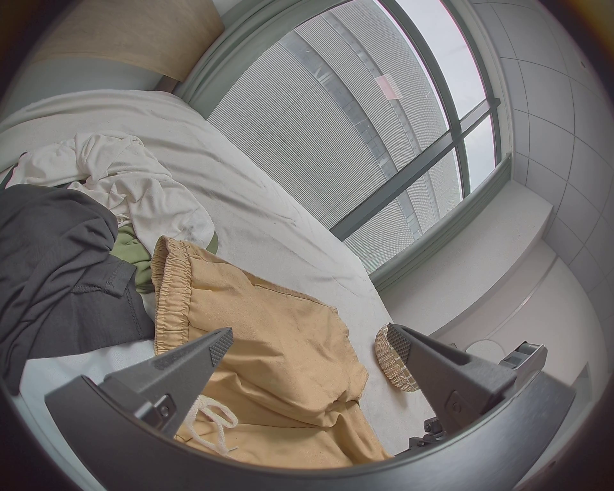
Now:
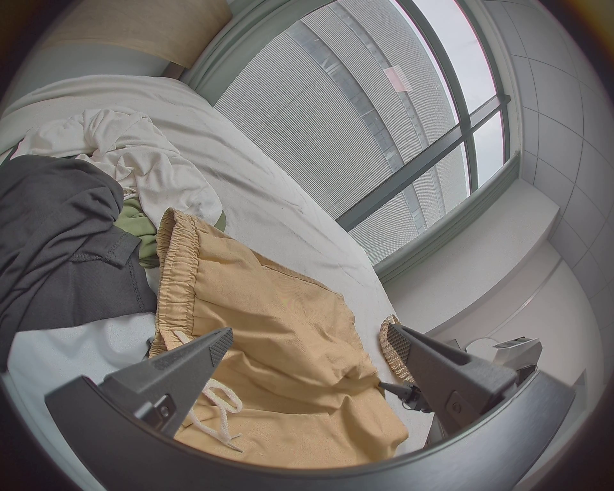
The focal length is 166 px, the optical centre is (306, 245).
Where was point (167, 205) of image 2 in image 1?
[160, 231]
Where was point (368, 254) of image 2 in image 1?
[364, 262]
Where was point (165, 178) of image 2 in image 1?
[157, 204]
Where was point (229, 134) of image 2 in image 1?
[222, 148]
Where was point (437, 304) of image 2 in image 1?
[434, 309]
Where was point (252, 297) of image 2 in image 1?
[242, 323]
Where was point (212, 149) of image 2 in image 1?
[205, 166]
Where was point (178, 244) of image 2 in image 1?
[171, 274]
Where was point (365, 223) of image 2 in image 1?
[360, 230]
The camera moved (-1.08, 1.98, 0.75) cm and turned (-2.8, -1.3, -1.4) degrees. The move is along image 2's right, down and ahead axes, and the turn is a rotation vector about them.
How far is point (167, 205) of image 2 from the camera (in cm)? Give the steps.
Match in image 1: (160, 231)
Lens distortion: too large to triangulate
Estimated depth ≈ 17.9 cm
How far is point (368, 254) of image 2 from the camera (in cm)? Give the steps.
Match in image 1: (364, 262)
Lens distortion: small
Without the rotation = (364, 262) rotated by (2.8, 1.3, 1.4) degrees = (368, 255)
Disparity in y = 255 - 254 = 1 px, too small to triangulate
Estimated depth ≈ 170.1 cm
